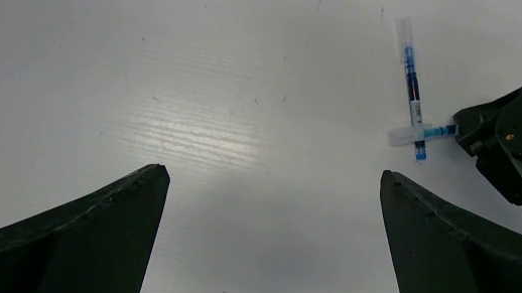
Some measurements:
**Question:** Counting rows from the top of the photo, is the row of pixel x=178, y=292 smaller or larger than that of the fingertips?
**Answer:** Larger

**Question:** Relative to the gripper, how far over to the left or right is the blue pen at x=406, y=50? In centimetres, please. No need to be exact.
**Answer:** Right by 12 centimetres

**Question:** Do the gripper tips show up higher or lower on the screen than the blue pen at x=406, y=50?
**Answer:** Lower

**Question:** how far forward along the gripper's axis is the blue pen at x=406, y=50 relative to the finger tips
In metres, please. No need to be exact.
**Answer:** Around 0.23 metres

